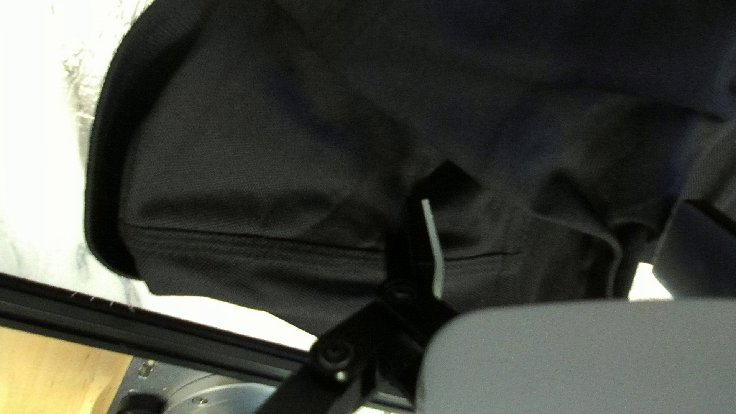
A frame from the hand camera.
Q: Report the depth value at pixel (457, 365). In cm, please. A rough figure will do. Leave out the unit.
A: 7
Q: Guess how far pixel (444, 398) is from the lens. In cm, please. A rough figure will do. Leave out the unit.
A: 7
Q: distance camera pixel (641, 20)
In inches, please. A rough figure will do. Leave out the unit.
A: 5
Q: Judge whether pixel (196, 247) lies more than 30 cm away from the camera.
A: no
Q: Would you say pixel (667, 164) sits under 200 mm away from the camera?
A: yes
